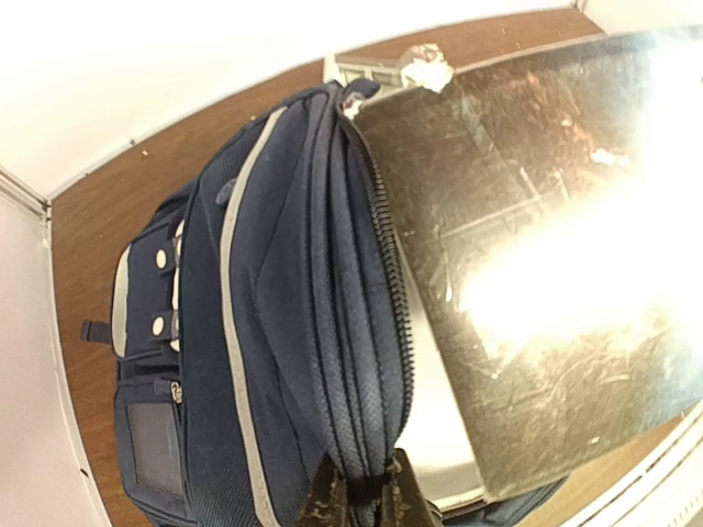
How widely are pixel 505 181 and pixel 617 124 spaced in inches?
1.76

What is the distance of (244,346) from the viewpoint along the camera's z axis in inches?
4.46

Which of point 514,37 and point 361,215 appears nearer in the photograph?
point 361,215

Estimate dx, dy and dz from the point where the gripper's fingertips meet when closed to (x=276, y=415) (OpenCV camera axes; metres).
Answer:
(-0.028, -0.008, 0.018)

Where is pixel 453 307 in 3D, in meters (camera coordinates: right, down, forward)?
(0.028, 0.010, 0.108)

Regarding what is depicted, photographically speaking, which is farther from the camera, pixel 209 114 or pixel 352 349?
pixel 209 114

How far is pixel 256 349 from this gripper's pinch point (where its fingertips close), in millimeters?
48

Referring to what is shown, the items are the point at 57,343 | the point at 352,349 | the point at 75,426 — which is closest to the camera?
the point at 352,349

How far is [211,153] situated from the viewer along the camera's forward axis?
466 mm

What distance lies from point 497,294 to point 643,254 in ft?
0.170

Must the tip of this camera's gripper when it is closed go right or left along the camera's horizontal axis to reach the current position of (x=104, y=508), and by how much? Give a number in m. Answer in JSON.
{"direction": "left", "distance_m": 0.312}

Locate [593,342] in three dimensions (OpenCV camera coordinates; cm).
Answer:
(7.4, 2.1, 10.1)

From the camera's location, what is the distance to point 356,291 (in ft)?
0.266

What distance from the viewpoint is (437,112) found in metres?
0.103

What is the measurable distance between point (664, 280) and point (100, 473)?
1.751ft

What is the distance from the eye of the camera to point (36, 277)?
44.0 centimetres

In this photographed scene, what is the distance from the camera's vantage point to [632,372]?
99mm

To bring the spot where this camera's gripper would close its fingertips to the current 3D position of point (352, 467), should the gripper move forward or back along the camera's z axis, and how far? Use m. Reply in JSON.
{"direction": "back", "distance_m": 0.019}

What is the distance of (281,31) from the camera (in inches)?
18.73

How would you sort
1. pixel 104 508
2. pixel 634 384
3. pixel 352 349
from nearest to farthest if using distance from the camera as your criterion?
1. pixel 352 349
2. pixel 634 384
3. pixel 104 508

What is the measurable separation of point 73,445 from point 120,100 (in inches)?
19.44

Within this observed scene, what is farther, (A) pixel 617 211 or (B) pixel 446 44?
(B) pixel 446 44

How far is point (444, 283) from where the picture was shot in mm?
107

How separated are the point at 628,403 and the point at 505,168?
0.092 m

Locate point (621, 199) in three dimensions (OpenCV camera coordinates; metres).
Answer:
(0.081, -0.023, 0.094)

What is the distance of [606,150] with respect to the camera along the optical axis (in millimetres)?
93
